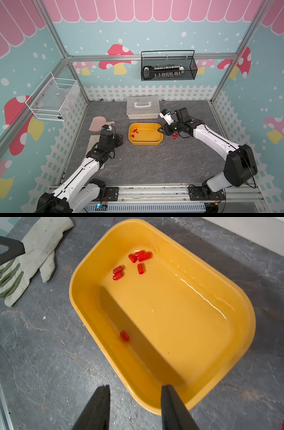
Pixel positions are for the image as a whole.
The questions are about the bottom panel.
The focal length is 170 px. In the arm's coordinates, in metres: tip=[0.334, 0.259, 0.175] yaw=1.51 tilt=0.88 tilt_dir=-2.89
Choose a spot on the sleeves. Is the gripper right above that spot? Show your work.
Sleeves: at (138, 255)
Spot straight below the gripper: (176, 382)
Gap right in the image ≈ -0.049 m
Gap up in the image ≈ 0.197 m
Image right, in the arm's axes = (cos(yaw), sin(yaw)) = (cos(1.51), sin(1.51)) = (0.061, 0.998)
Image up, in the arm's axes = (-sin(yaw), cos(yaw)) = (-0.998, 0.061)
Move = gap right × image right + gap up × image up = -0.049 × (0.061, 0.998) + 0.197 × (-0.998, 0.061) = (-0.200, -0.037) m
Target = tip + move = (0.334, 0.259) + (-0.200, -0.037) = (0.134, 0.222) m
Distance to move = √((-0.200)² + (-0.037)²) = 0.203 m
Lined up (within 0.02 m)? 0.203 ≥ 0.02, so no
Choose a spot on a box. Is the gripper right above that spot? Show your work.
Box: at (161, 315)
Spot straight below the gripper: (176, 382)
Gap right in the image ≈ -0.017 m
Gap up in the image ≈ 0.092 m
Image right, in the arm's axes = (cos(yaw), sin(yaw)) = (cos(1.51), sin(1.51)) = (0.061, 0.998)
Image up, in the arm's axes = (-sin(yaw), cos(yaw)) = (-0.998, 0.061)
Move = gap right × image right + gap up × image up = -0.017 × (0.061, 0.998) + 0.092 × (-0.998, 0.061) = (-0.093, -0.011) m
Target = tip + move = (0.334, 0.259) + (-0.093, -0.011) = (0.241, 0.248) m
Distance to move = √((-0.093)² + (-0.011)²) = 0.094 m
Lined up (within 0.02 m)? 0.094 ≥ 0.02, so no
